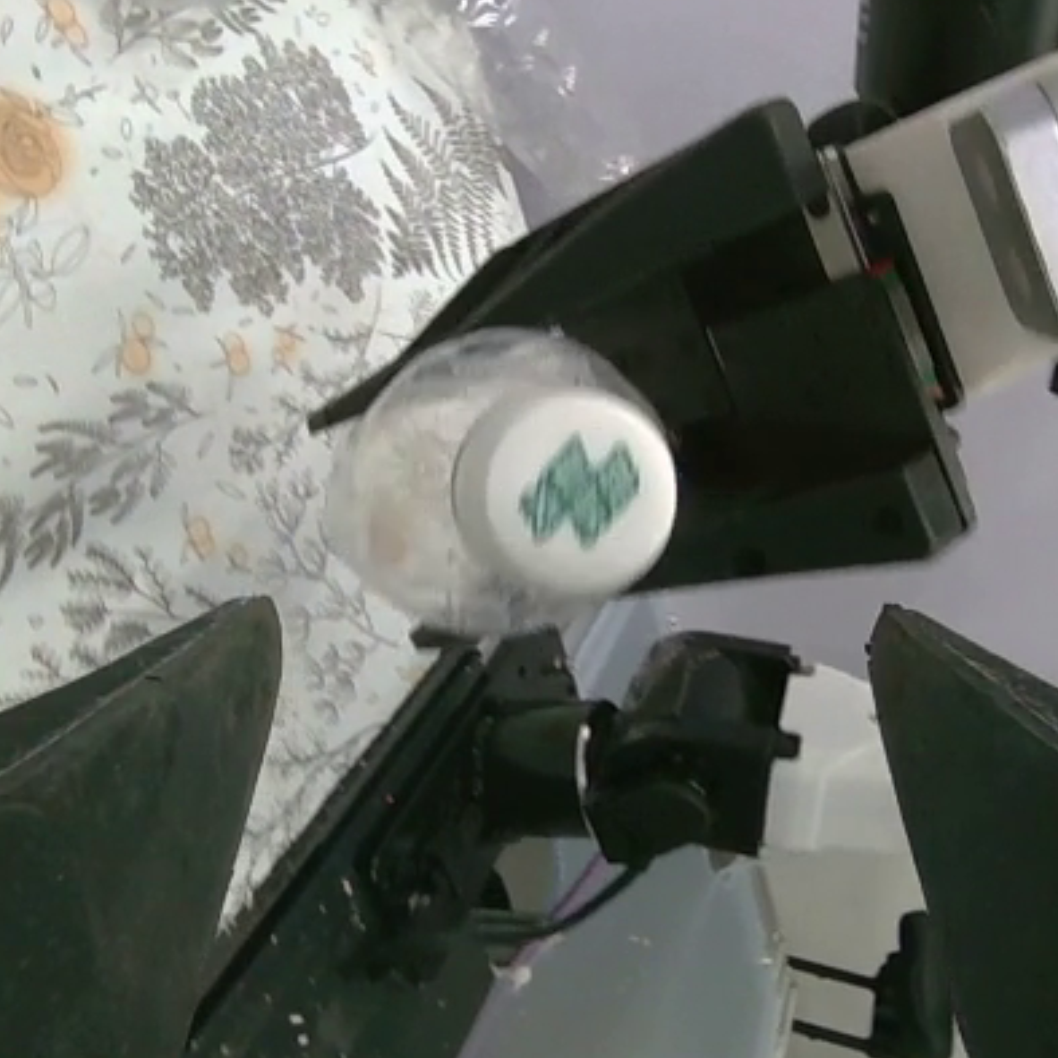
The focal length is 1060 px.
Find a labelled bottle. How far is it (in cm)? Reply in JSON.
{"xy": [503, 492], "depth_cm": 14.4}
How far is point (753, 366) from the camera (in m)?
0.242
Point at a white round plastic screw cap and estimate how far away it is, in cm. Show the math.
Position in the image: (562, 479)
Edges: (452, 494), (675, 494)
Apparent size = 675 − 452 = 223 px
Physical size ≈ 3.1 cm
Distance = focal length × physical size / apparent size = 1060 × 3.1 / 223 = 14.7 cm
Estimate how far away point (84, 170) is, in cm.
32.1
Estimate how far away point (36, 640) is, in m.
0.288
